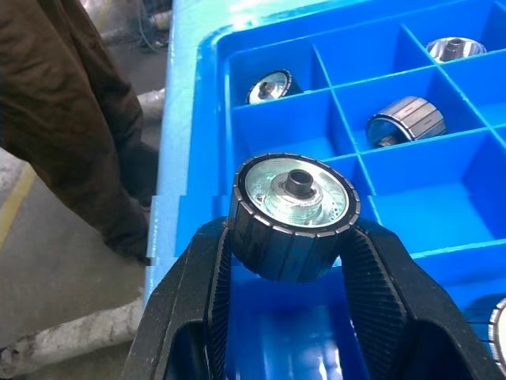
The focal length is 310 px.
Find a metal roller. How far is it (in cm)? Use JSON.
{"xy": [296, 209], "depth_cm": 8.2}
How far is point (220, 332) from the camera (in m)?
0.068
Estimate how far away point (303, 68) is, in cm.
19.7
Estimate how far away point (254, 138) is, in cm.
17.8
